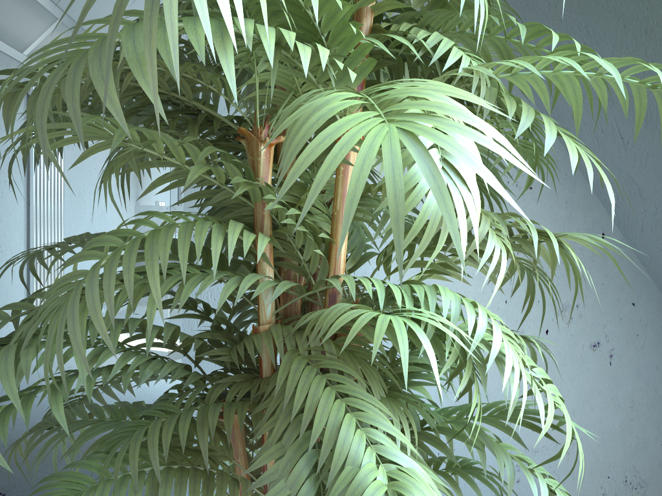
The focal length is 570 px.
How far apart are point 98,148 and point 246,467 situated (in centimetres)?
51

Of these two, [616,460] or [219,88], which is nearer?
[219,88]

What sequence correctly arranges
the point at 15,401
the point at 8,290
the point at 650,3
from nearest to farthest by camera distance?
the point at 15,401
the point at 650,3
the point at 8,290

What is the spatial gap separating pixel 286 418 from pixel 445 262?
0.34 meters

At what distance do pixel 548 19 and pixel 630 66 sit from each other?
0.28 m

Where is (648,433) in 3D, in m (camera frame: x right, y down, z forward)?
(1.08, 0.63, 1.96)

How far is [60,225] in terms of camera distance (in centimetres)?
183

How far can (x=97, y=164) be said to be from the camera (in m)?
1.83

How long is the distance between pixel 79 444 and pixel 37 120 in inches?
19.5

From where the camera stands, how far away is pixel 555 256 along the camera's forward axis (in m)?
0.84

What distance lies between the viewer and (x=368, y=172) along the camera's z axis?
310 millimetres

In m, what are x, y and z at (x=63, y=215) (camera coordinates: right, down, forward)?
(-0.85, -0.10, 1.83)

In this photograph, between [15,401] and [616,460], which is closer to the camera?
[15,401]

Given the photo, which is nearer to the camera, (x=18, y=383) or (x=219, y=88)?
(x=18, y=383)

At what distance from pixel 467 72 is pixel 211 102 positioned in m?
1.28

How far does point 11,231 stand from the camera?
183cm

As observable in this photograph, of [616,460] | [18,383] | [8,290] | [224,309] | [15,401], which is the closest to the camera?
[15,401]

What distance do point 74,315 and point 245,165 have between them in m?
0.26

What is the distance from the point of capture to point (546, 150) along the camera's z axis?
0.63m

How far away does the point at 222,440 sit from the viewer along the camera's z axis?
789 mm

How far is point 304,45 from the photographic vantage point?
55 centimetres

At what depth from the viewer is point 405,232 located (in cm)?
81

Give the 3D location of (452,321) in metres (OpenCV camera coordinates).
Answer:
(0.14, 0.08, 0.64)
